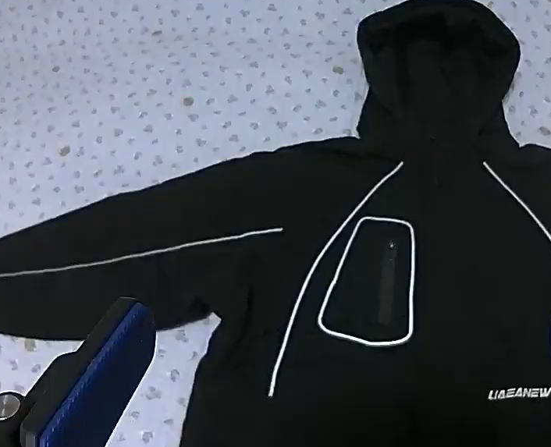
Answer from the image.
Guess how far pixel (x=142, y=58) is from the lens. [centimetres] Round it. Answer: 86
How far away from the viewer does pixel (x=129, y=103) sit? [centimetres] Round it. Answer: 81
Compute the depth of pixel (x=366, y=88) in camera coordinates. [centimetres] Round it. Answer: 77
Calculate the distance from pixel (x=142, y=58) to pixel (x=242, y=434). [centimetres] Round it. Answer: 68
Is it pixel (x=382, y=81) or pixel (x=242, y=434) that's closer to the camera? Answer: pixel (x=242, y=434)
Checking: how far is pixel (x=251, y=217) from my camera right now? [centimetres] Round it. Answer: 67
